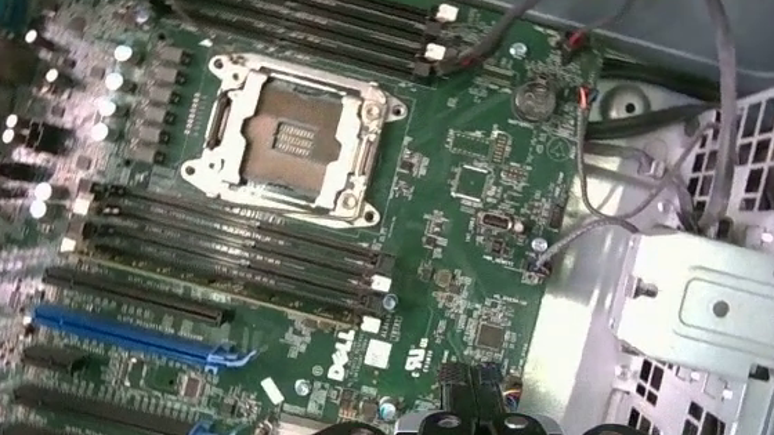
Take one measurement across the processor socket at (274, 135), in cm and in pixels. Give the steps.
Physical size ≈ 8.6 cm
Endpoints: (210, 119), (375, 161)
Size in the image = √((375 - 210)² + (161 - 119)²) = 170 px
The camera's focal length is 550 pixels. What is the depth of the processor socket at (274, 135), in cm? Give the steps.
Distance from the camera = focal length × physical size / size in the image = 550 × 8.6 / 170 = 27.8 cm
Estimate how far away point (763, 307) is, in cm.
20.5
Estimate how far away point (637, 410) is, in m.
0.278
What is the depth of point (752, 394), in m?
0.208
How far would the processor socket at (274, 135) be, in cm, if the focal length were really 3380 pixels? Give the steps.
Distance from the camera = focal length × physical size / size in the image = 3380 × 8.6 / 170 = 171.0 cm
